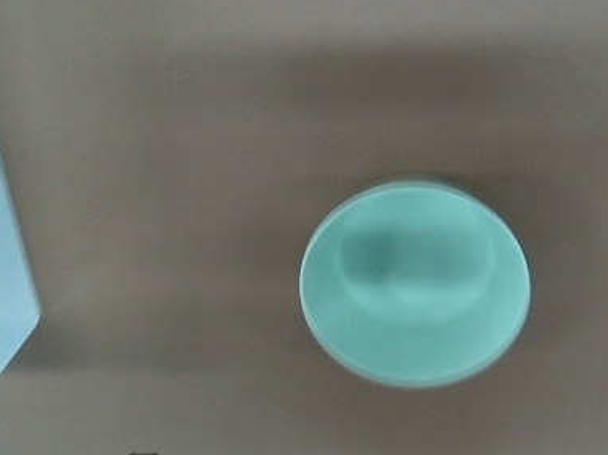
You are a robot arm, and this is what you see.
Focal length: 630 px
In this picture, how far from the camera is the spot at (452, 153)? A rough figure will do. Write numbers in words.
=> Three hundred thirty-three millimetres
Work out which of the spot at (320, 168) and the spot at (63, 278) is closer to the camera.
=> The spot at (320, 168)
Is the spot at (259, 295) more remote from the camera than the spot at (452, 86)? Return a boolean.
=> True
Say the depth of the spot at (420, 253). A rough figure will do. Write numbers in words.
=> Three hundred sixty-one millimetres
Camera distance of the spot at (480, 285)? A rough figure will do. Write numbers in words.
=> Three hundred sixty-one millimetres
